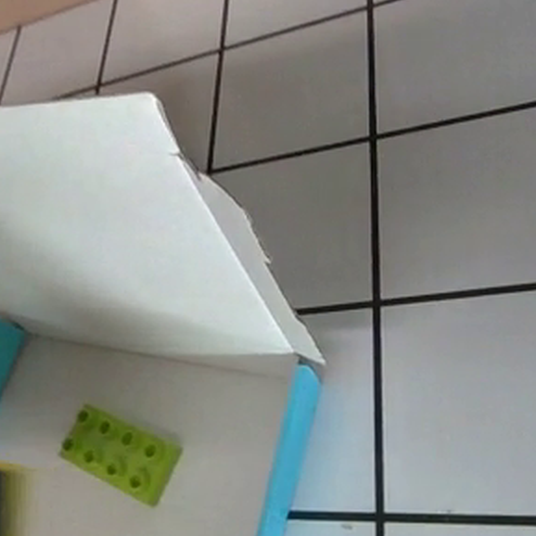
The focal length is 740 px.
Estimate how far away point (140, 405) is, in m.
0.39
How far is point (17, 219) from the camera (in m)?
0.33
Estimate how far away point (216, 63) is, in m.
0.49
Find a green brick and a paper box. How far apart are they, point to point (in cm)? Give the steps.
Green brick: pixel (134, 459), depth ~ 36.9 cm
Paper box: pixel (63, 217), depth ~ 30.6 cm
Offset in the image plane ~ 12.0 cm
Depth offset = 36.9 - 30.6 = 6.3 cm
Distance = sqrt(offset in the image plane**2 + depth offset**2) = sqrt(12.0**2 + 6.3**2) = 13.6 cm
